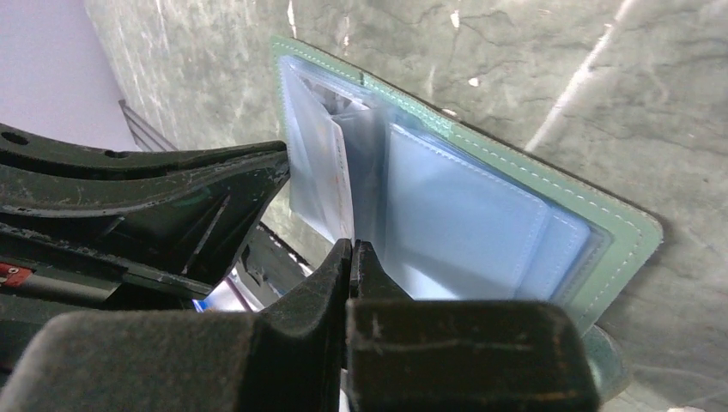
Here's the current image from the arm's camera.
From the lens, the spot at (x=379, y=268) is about 113 mm away.
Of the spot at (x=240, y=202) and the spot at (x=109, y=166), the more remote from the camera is the spot at (x=240, y=202).
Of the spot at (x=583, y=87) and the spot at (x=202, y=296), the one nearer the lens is the spot at (x=583, y=87).
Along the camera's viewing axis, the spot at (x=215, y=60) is 237 mm out.
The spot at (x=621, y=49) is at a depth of 77 mm.
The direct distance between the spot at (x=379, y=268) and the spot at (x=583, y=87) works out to 71 mm.
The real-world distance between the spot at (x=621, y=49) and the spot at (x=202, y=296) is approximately 194 mm.
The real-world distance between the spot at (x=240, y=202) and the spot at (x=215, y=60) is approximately 109 mm.
